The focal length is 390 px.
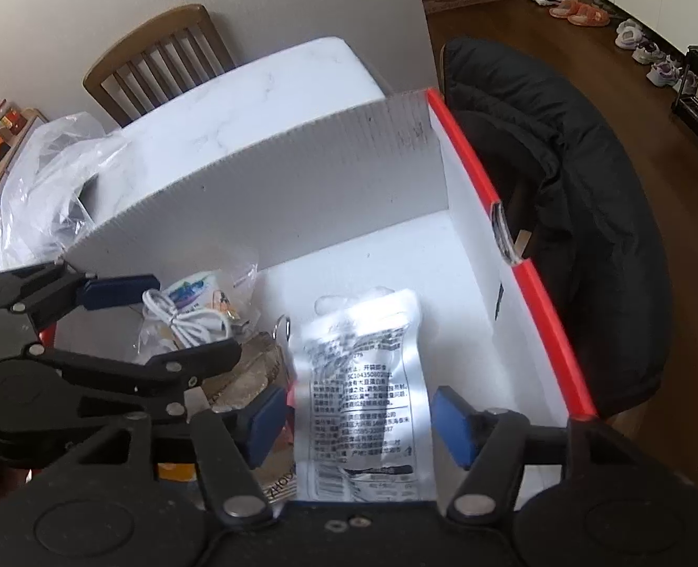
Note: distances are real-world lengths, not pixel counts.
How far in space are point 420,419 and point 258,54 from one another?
123.1 centimetres

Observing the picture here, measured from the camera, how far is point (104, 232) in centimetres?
23.0

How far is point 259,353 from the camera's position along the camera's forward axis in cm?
24.4

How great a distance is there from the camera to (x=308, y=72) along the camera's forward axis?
433mm

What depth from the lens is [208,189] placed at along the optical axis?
0.224 meters

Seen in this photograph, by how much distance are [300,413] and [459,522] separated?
103 mm

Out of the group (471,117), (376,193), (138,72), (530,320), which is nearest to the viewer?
(530,320)

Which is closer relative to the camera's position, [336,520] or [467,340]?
[336,520]

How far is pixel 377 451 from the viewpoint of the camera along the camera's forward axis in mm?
141

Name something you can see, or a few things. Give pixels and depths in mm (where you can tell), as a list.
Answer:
- black jacket [580,206]: 224 mm
- silver foil packet [365,374]: 152 mm
- wooden chair [160,59]: 964 mm
- clear plastic bag [49,179]

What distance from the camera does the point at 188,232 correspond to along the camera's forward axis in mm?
249

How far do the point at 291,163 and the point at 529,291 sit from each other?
153mm

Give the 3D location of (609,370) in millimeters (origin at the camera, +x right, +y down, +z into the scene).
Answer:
(143, 46, 177)

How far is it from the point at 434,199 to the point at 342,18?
1056 mm

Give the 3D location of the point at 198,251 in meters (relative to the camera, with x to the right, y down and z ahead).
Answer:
(-0.107, -0.024, 0.267)

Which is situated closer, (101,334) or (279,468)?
(279,468)

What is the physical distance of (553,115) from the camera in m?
0.250

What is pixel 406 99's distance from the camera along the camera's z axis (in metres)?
0.194
